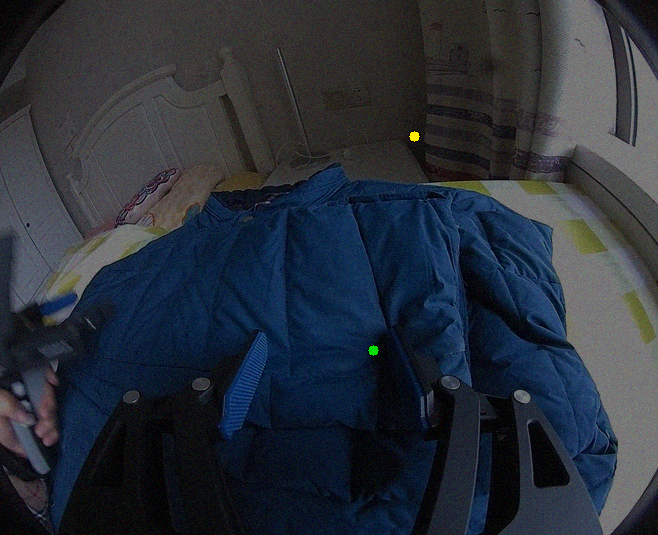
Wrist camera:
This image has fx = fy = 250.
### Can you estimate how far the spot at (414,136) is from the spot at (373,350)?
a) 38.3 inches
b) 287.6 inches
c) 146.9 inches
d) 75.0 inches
a

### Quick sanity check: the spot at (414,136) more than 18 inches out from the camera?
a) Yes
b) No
a

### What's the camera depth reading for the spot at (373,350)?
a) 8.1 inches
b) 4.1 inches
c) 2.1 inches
b

